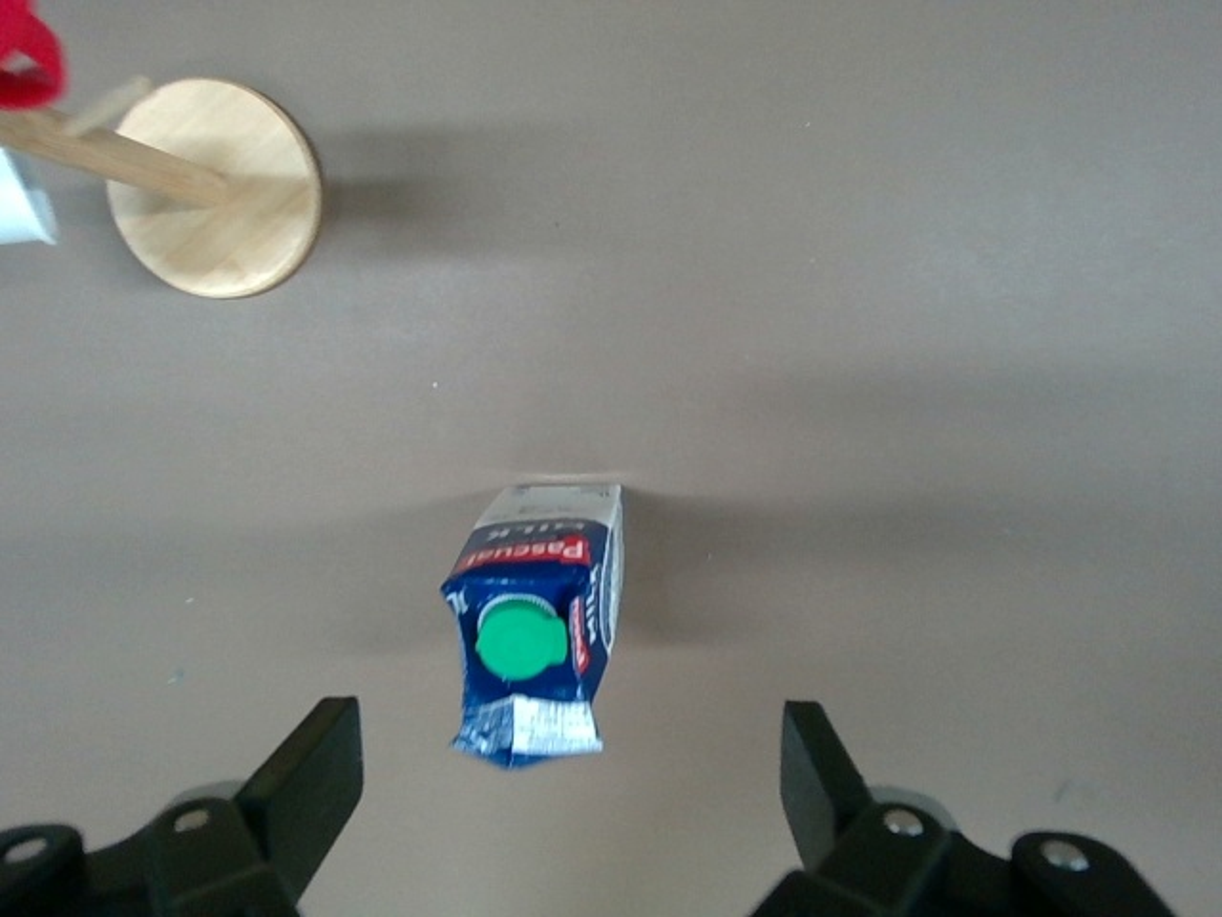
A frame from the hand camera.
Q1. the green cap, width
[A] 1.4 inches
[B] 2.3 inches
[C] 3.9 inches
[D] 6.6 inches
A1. [A] 1.4 inches

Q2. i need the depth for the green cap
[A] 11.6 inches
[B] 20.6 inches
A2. [A] 11.6 inches

